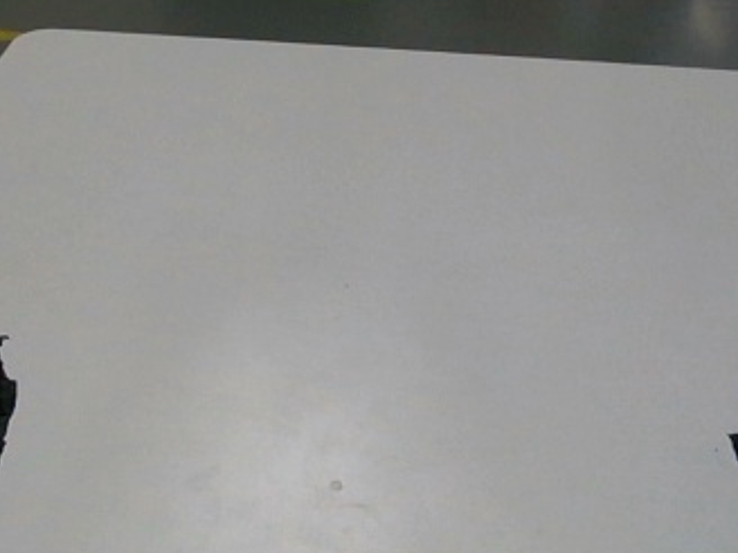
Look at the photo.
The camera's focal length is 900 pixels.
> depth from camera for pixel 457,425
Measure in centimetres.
39.1 cm
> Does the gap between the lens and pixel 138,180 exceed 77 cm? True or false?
false
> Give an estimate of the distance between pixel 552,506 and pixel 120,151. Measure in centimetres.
34.3 cm
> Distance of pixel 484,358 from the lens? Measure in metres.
0.430 m
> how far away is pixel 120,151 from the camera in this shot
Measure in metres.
0.556 m
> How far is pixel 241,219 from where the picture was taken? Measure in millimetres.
507 mm
